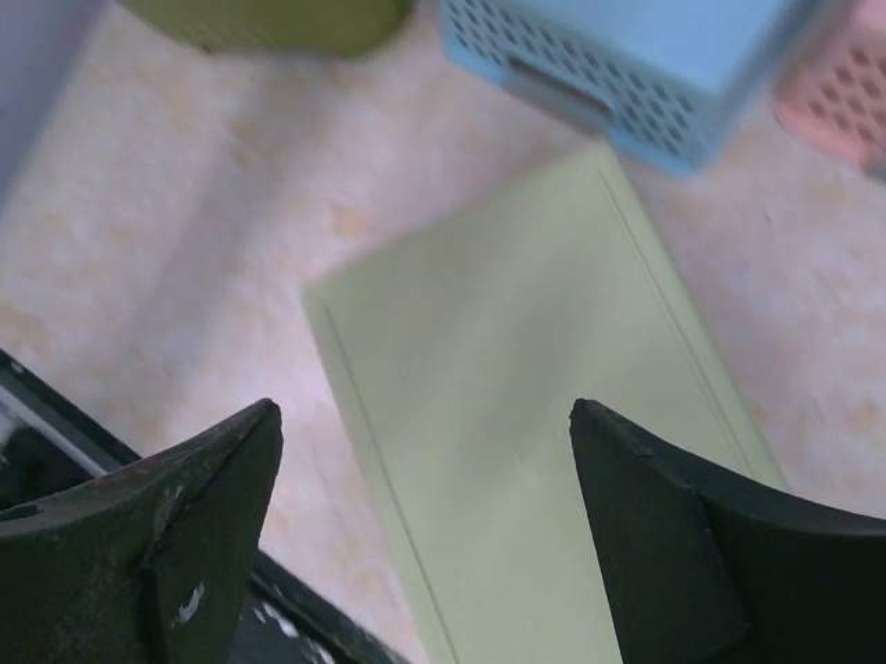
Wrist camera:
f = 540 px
[INFO] axial distance tip to the pink container seen at column 832, row 104 (cm): 21
[INFO] range to the blue container seen at column 662, row 75 from gripper tips (cm): 23
[INFO] hand lateral shift for the pink container seen at column 832, row 104 (cm; use signs: + is left): -22
